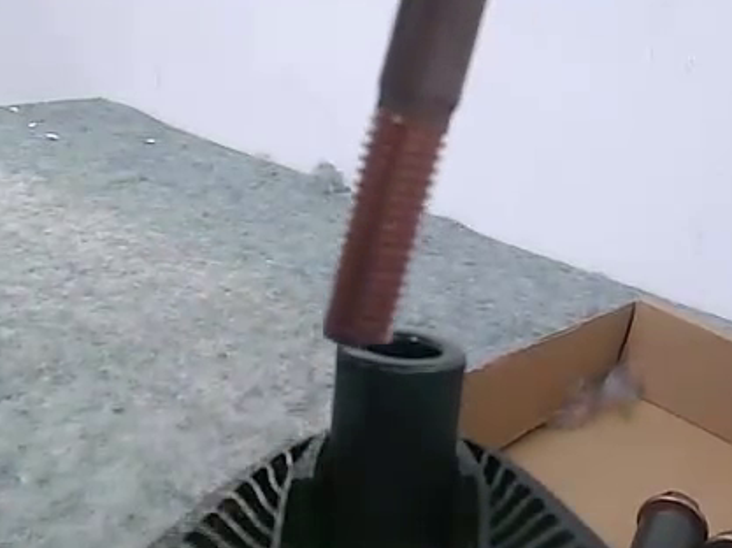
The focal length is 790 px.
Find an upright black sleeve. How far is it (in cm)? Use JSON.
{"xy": [392, 396], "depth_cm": 10.7}
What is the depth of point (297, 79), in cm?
56.1
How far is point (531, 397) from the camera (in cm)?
29.2
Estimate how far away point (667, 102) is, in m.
0.43
